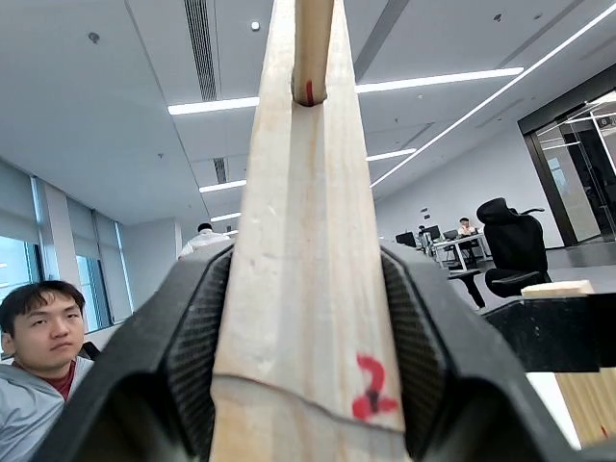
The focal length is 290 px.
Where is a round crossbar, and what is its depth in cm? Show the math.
Pixel: (313, 49)
Opposite edges: (295, 52), (327, 53)
Span in the image = √((327 − 295)² + (53 − 52)²) = 32 px
Real span ≈ 1.0 cm
Depth = focal length × real span ÷ span in the image = 290 × 1.0 ÷ 32 = 9.1 cm
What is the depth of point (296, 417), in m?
0.06
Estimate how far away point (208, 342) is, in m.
0.06
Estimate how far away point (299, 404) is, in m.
0.06
